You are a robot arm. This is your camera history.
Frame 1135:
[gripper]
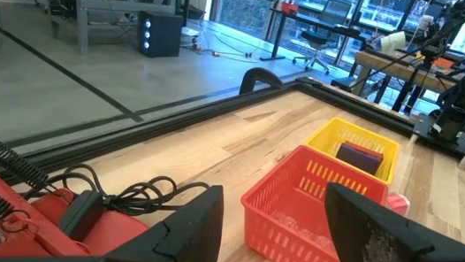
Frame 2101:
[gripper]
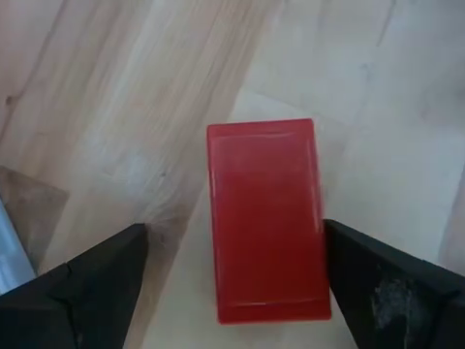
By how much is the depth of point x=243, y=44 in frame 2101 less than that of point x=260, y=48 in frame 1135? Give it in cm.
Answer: 469.4 cm
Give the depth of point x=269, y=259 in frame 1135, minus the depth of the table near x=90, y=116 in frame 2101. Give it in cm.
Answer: 15.4 cm
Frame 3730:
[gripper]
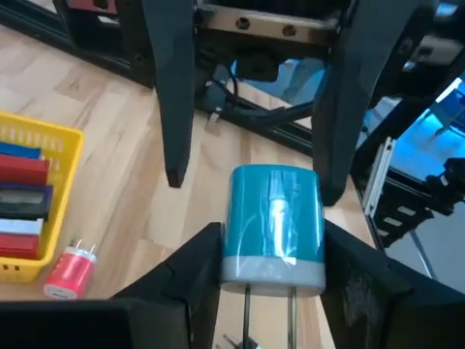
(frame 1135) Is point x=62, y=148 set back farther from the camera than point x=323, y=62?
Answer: no
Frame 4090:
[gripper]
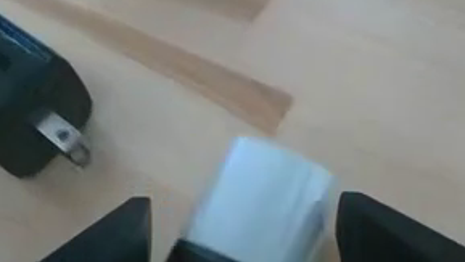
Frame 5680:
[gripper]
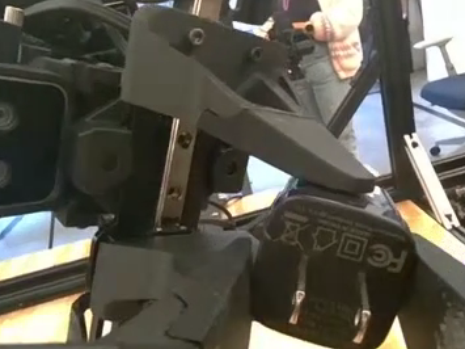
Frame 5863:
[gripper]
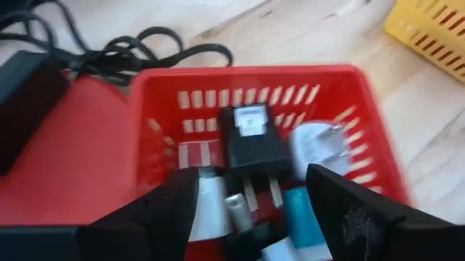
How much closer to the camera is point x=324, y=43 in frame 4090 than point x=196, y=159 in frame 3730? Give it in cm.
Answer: 29.7 cm
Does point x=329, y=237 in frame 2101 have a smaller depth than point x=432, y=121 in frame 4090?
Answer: yes
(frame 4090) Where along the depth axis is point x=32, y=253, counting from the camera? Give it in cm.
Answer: 14.0 cm
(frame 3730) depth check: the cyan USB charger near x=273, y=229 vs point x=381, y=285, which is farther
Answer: the cyan USB charger near x=273, y=229
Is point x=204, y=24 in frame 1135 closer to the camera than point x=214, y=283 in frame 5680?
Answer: no
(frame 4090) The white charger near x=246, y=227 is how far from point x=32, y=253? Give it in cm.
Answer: 6.8 cm
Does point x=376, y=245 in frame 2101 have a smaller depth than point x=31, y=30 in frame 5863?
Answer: yes
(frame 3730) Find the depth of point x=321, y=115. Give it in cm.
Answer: 12.3 cm
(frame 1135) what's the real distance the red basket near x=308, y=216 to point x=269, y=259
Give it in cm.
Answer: 8.7 cm
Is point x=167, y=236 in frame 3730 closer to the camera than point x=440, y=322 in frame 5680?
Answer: no
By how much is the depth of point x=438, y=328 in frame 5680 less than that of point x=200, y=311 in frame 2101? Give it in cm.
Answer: 3.1 cm
